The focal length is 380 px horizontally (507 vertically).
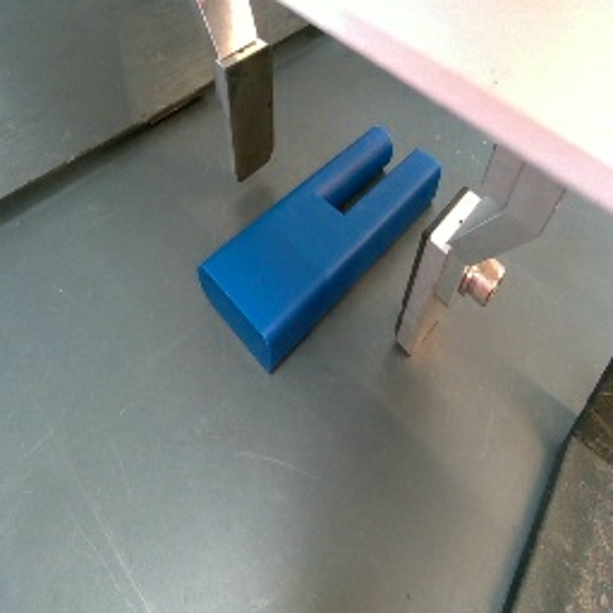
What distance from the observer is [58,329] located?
134 mm

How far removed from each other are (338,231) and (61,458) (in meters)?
0.105

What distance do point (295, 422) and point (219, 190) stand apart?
0.317 feet

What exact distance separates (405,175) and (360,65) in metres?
0.113

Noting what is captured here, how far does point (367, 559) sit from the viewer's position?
9.7 cm

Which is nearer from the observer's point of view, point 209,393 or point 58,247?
point 209,393

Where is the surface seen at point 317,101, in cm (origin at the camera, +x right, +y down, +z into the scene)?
(1.0, -8.9, 21.5)

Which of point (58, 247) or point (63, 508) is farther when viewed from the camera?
point (58, 247)

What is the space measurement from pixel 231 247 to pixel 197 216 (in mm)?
40

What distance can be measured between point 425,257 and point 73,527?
0.375ft

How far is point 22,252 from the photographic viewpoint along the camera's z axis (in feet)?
0.505

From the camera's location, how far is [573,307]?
138mm

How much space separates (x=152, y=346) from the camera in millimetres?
131

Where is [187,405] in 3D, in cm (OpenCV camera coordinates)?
(-3.5, 2.3, 11.9)

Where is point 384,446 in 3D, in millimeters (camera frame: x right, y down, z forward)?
(25, 31, 112)

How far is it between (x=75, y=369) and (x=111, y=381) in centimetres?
1.4

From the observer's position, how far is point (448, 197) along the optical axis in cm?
17.1

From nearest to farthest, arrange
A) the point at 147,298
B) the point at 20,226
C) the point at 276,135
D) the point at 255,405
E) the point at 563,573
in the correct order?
the point at 563,573
the point at 255,405
the point at 147,298
the point at 20,226
the point at 276,135

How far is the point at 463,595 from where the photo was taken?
93 millimetres

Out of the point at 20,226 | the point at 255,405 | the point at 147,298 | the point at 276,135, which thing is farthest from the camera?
the point at 276,135

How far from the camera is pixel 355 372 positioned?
0.125m

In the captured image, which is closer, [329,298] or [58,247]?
[329,298]

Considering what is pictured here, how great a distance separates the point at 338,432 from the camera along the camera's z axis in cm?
11.5
